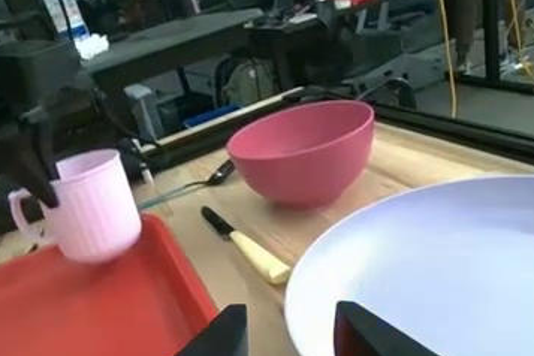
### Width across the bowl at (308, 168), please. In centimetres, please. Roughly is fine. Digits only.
13

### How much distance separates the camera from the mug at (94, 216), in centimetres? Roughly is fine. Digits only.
46

